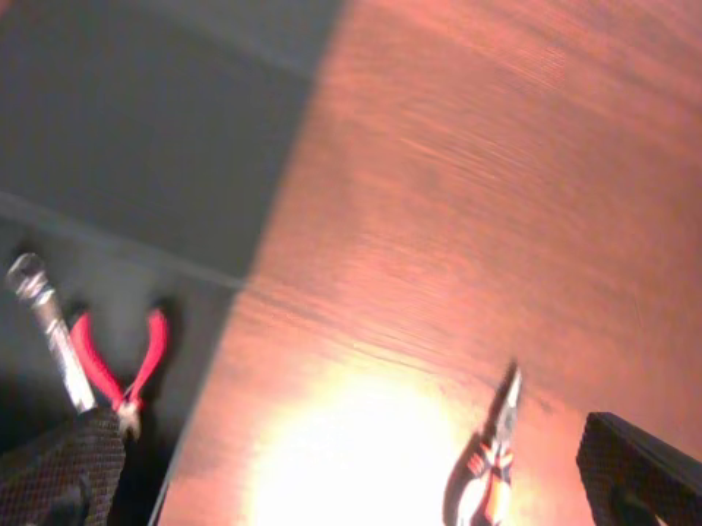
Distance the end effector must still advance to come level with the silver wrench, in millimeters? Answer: 231 mm
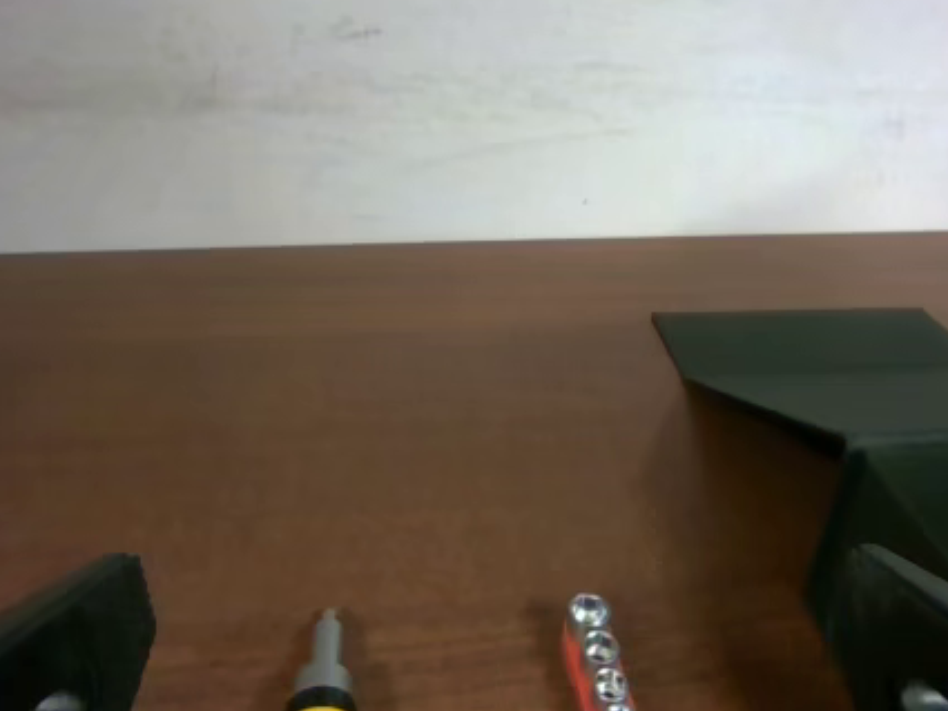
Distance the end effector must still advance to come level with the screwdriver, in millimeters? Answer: 99 mm
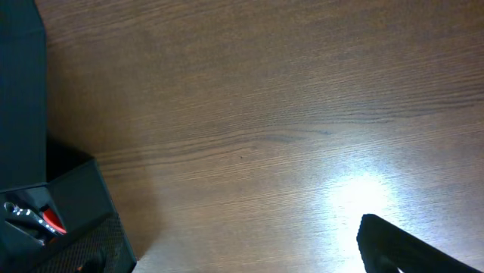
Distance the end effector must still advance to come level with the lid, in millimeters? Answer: 239 mm
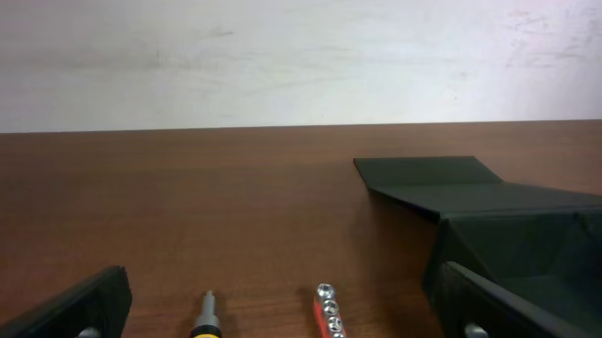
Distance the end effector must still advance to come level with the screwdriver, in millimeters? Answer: 92 mm
